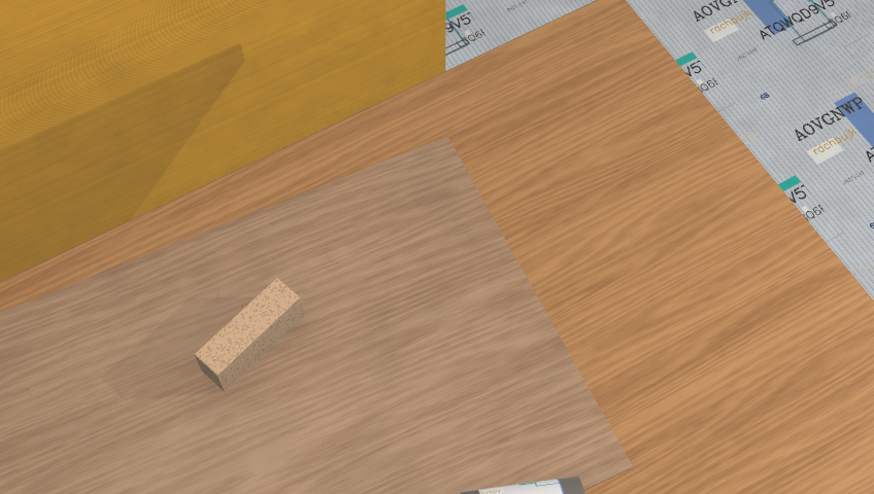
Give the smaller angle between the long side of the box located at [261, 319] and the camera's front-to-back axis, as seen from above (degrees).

43

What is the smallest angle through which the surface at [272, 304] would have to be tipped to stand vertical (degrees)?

90

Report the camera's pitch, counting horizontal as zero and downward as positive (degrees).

62

